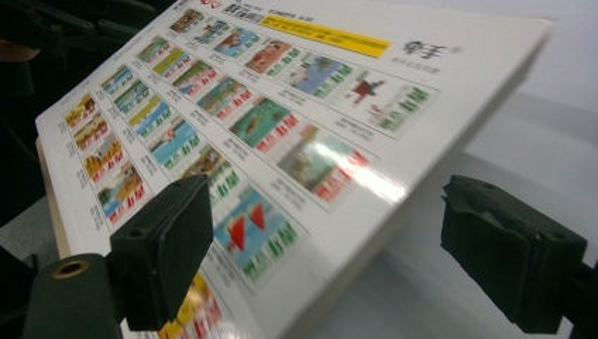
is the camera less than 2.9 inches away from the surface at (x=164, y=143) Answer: No.
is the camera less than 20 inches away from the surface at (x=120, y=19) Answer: Yes.
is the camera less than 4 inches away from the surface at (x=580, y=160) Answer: No.
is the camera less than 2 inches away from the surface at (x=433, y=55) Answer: No.
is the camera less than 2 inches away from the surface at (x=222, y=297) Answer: No.
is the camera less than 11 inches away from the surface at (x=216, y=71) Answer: Yes.
